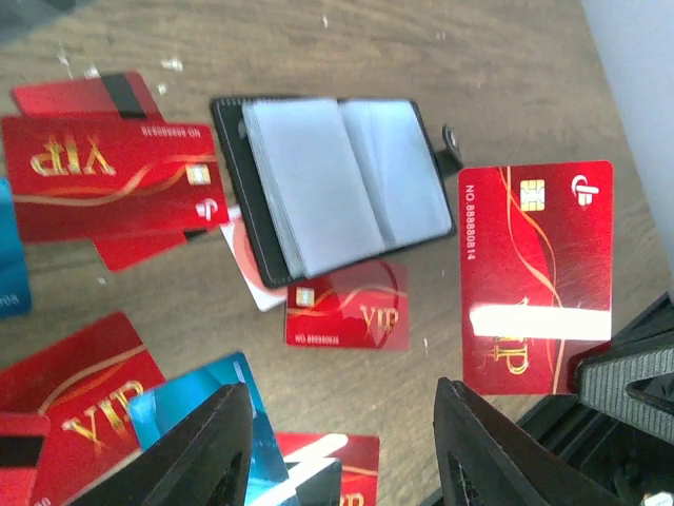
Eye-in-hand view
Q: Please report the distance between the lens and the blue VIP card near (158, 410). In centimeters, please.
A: 17.3
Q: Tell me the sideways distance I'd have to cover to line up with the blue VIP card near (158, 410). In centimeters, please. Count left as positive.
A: 7.8
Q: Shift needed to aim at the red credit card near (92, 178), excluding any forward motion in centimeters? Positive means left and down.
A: [10.8, -2.8]
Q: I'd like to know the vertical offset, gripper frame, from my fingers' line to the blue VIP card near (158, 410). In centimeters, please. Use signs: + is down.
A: 6.0
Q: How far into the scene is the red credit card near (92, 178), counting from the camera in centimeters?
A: 17.6
